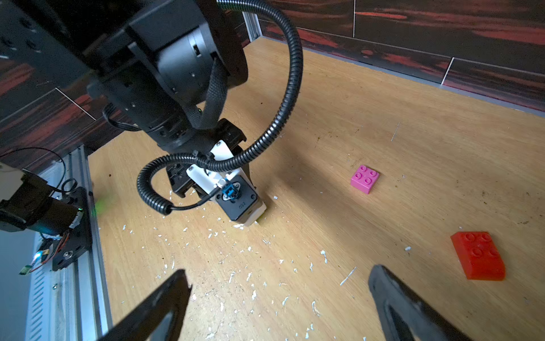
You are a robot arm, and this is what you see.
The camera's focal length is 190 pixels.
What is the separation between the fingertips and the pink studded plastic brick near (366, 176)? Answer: 25.8 cm
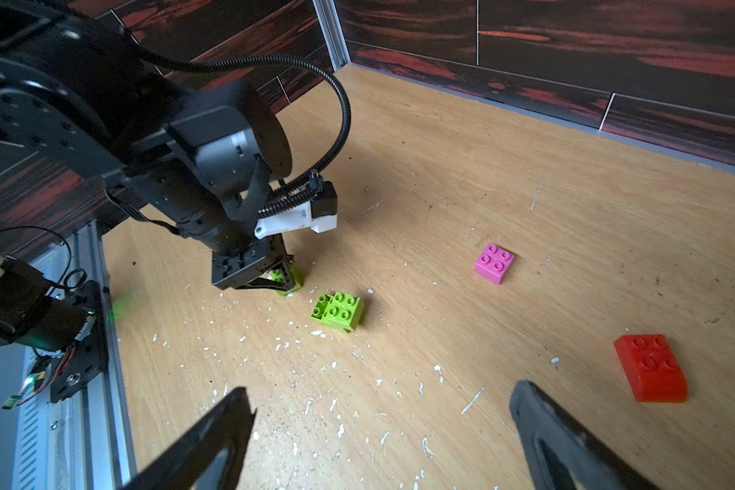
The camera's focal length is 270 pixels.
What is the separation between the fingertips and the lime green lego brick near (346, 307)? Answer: 21.9 cm
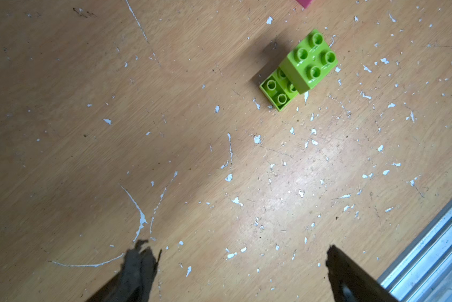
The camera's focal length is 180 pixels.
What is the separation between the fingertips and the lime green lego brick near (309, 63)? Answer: 14.0 cm
